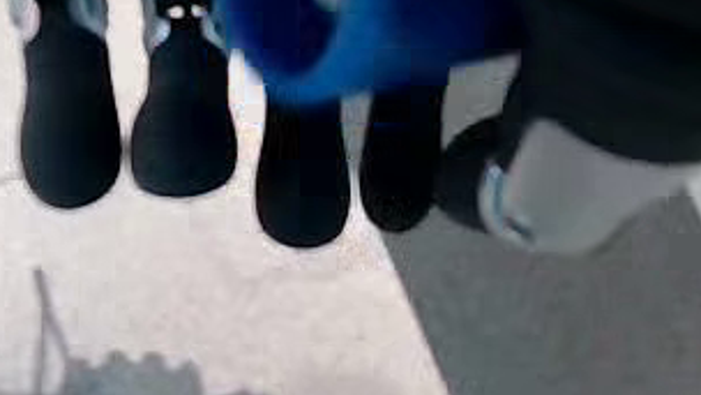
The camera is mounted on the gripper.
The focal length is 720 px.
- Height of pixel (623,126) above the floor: 14.8 in
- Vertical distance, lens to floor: 16.9 in
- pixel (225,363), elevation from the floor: 0.0 in
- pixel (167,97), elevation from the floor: 12.5 in
